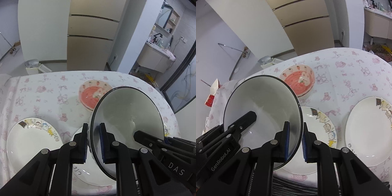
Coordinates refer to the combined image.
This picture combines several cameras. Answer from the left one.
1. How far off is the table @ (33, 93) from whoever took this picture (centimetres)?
31.7 cm
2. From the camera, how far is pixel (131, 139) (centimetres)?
14.1 cm
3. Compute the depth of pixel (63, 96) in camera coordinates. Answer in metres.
0.344 m
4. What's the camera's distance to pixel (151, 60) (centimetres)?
126.2 cm
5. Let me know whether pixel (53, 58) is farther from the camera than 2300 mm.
no
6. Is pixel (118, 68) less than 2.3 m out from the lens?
yes
